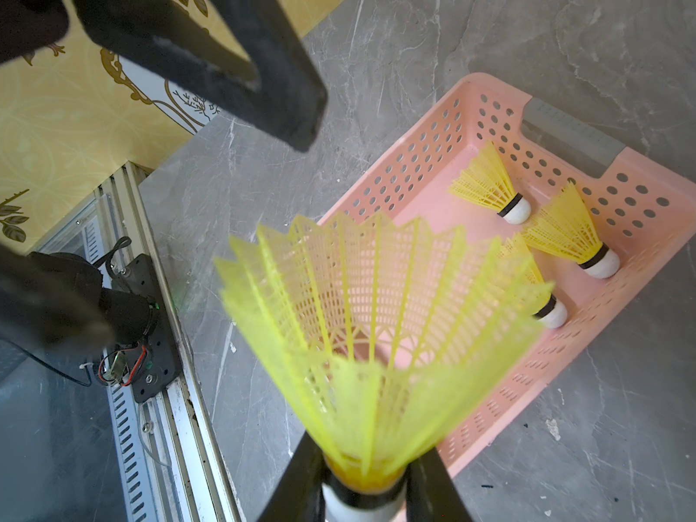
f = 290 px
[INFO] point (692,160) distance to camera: 10.4 inches
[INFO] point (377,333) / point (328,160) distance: 13.7 inches
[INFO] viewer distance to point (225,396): 14.1 inches
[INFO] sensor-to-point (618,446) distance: 8.8 inches
